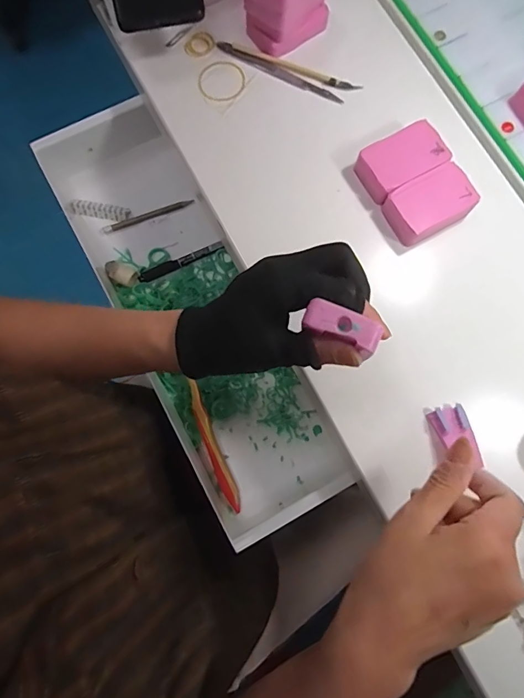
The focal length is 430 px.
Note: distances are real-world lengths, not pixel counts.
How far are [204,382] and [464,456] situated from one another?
0.279 metres

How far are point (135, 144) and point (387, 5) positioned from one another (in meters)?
0.300

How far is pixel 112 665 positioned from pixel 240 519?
21.3cm

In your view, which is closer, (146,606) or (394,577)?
(394,577)

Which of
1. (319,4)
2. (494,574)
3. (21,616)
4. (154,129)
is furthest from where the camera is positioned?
(154,129)

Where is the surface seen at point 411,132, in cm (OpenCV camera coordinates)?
(13.1, -19.1, 38.0)

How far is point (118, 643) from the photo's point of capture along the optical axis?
225 mm

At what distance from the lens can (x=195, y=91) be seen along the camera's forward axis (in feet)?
1.358

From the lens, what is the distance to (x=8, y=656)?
180 mm

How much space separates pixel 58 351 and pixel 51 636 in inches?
6.71

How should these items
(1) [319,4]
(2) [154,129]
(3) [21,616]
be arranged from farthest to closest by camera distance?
(2) [154,129] → (1) [319,4] → (3) [21,616]

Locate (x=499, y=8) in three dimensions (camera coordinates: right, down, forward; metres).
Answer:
(0.238, -0.341, 0.432)

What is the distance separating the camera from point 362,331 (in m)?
0.241

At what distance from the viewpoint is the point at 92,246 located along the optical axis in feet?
1.625

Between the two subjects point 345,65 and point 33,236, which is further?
point 33,236

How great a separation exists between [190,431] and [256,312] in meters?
0.222

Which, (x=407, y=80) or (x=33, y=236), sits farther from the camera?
(x=33, y=236)

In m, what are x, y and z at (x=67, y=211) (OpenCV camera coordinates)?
(-0.221, -0.157, 0.491)

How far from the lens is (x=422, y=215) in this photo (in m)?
0.364

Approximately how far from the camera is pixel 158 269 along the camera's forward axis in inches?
19.53

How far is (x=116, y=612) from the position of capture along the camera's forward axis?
0.234m

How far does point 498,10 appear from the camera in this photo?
43.1 cm

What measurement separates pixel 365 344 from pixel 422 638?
0.157 m
